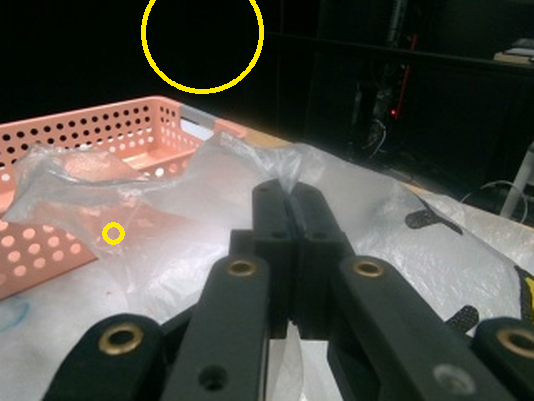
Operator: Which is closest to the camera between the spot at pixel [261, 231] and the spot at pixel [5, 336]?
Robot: The spot at pixel [261, 231].
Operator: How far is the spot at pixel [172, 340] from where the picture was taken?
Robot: About 2.5 inches.
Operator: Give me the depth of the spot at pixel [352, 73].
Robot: About 66.0 inches.
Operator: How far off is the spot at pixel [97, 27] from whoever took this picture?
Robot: About 38.2 inches.
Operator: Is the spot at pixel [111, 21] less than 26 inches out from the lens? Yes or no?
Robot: No.
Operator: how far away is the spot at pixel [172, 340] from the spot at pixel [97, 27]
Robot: About 44.4 inches.
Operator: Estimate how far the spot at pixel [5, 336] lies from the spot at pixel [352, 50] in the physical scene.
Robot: About 44.9 inches.
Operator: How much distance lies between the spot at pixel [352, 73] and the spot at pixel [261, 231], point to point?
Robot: About 68.7 inches.
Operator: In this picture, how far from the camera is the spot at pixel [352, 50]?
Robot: About 44.8 inches.
